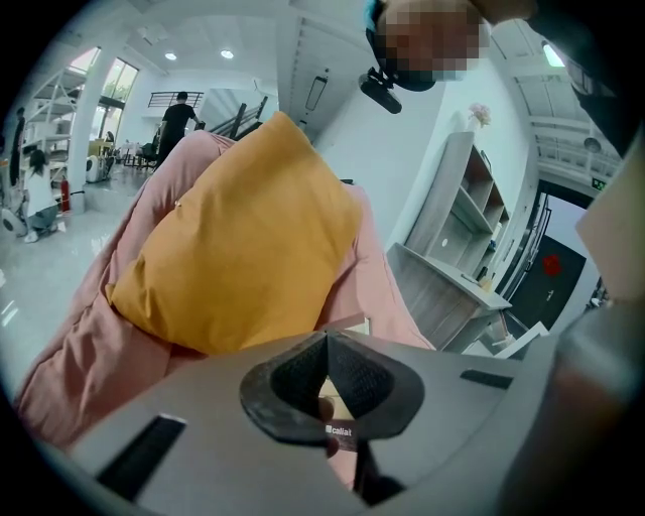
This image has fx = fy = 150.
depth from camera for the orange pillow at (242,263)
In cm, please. 19.0 centimetres
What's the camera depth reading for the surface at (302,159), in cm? 26.1 centimetres
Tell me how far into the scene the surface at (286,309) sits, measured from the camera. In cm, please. 24.8 centimetres
